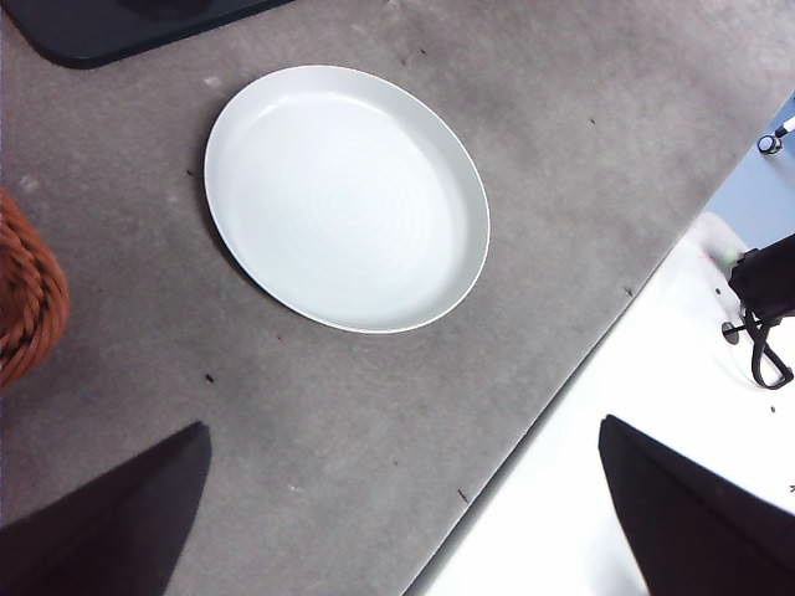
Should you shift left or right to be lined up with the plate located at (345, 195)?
Hmm, left.
